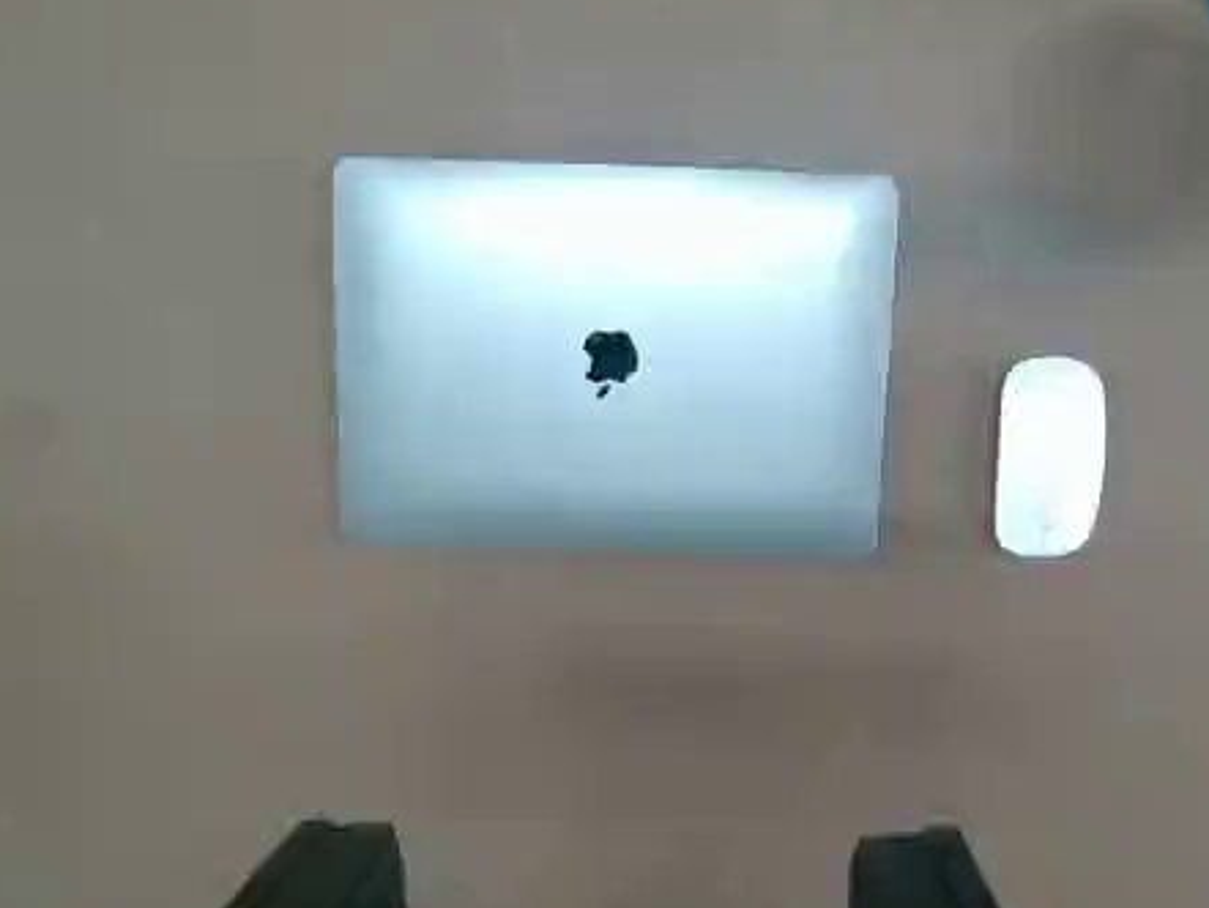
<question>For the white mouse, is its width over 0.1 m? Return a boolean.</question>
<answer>False</answer>
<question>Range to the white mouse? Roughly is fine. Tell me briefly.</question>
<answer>I'd say 0.58 m.</answer>
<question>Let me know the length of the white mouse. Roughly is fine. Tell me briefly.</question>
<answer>About 0.11 m, I think.</answer>
